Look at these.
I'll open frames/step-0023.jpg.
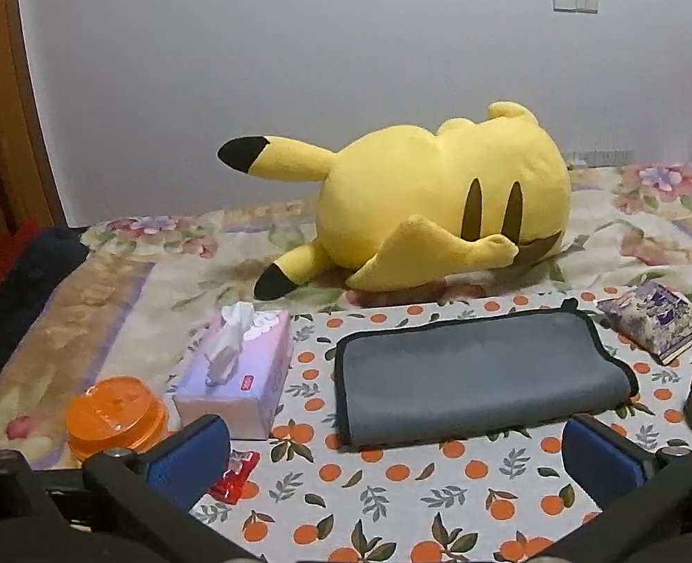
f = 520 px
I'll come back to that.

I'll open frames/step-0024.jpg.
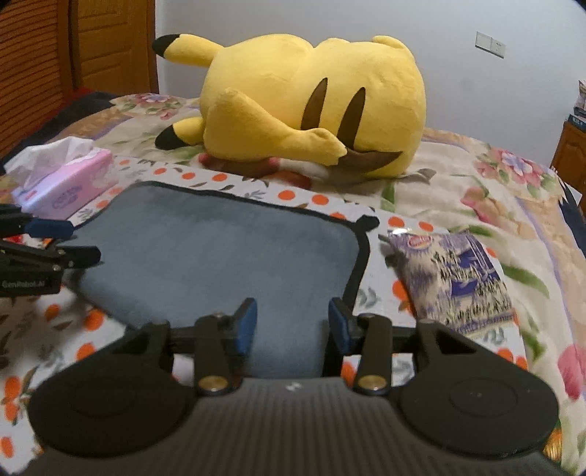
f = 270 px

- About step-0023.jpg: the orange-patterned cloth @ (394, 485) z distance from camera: 43.2 cm.
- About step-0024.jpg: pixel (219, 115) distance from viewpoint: 32.6 cm.
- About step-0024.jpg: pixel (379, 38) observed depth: 36.4 cm.
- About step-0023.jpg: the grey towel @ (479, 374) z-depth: 53.2 cm.
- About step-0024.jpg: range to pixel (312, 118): 37.4 cm.
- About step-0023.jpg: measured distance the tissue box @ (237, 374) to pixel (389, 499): 19.3 cm.
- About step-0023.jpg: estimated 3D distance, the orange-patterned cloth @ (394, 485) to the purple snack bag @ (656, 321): 37.4 cm.
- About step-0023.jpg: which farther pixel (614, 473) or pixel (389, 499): Pixel (389, 499).
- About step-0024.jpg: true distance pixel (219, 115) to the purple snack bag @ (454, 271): 33.0 cm.
